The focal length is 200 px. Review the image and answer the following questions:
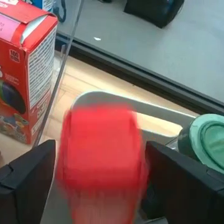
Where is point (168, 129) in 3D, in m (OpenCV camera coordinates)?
(0.069, 0.022, 0.263)

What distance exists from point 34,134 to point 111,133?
11.0 centimetres

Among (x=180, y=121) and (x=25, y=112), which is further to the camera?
(x=180, y=121)

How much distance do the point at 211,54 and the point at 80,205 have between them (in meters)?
2.416

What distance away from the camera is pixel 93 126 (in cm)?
11.4

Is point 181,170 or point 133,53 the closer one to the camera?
point 181,170

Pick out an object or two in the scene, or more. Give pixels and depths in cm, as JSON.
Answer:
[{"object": "small red box", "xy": [103, 149], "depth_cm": 10.4}]

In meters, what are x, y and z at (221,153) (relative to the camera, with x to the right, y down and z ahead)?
(0.061, 0.024, 0.121)

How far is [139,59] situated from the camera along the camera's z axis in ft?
5.963

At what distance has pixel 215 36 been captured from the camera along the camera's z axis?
243.4cm

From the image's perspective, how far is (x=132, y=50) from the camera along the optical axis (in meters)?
1.872

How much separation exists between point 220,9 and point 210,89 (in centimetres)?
169.7

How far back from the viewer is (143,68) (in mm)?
295

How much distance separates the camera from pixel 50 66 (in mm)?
147

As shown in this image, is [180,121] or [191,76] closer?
[180,121]

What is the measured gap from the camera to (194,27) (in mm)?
2433

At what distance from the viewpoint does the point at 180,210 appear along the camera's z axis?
0.255 feet
